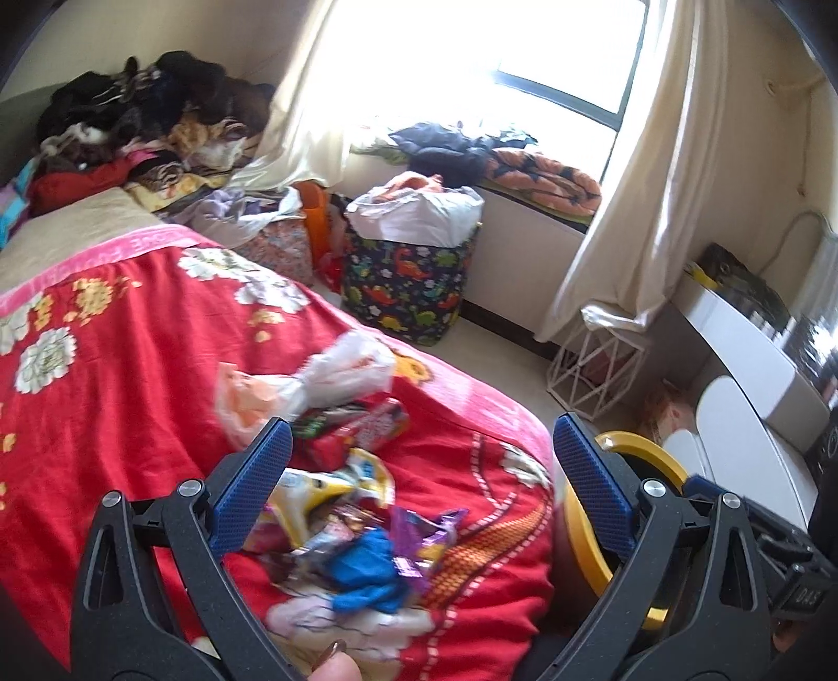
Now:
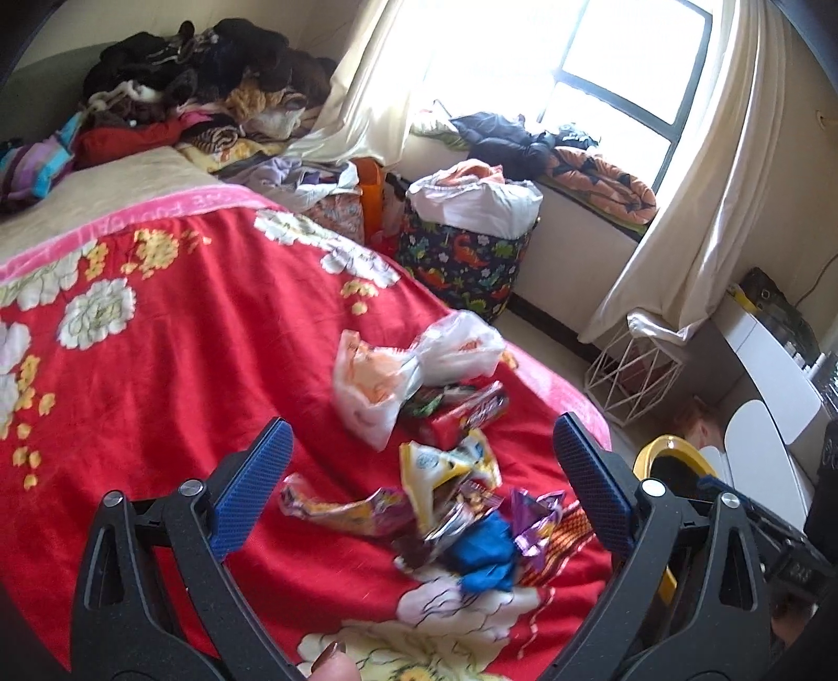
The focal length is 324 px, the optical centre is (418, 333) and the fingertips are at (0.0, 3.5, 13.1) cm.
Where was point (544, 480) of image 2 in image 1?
[453, 495]
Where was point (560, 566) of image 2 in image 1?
[469, 585]
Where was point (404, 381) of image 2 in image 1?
[283, 404]
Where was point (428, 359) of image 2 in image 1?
[313, 381]
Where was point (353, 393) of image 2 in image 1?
[232, 420]
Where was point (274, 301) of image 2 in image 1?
[186, 337]
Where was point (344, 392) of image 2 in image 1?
[226, 419]
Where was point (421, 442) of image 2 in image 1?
[298, 463]
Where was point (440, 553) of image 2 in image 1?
[309, 571]
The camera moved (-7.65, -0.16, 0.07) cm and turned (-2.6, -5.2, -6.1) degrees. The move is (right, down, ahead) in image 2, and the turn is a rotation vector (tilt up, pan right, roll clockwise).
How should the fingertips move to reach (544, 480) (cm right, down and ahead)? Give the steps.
Match in image 1: (453, 495)
Lens distortion: too large to triangulate
Estimated depth ≈ 25.8 cm
Right of the camera ≈ 11.5 cm
Down from the camera ≈ 13.4 cm
From the fingertips = (right, down, depth) - fingertips = (11.5, 13.4, 25.8) - (0.0, 3.5, 13.1) = (11.5, 9.9, 12.7) cm
Between the fingers? no
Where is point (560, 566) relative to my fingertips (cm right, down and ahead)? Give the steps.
Match in image 1: (469, 585)
Lens distortion: too large to triangulate
Estimated depth ≈ 18.7 cm
Right of the camera ≈ 11.1 cm
Down from the camera ≈ 18.2 cm
From the fingertips = (right, down, depth) - fingertips = (11.1, 18.2, 18.7) - (0.0, 3.5, 13.1) = (11.1, 14.7, 5.6) cm
Between the fingers? no
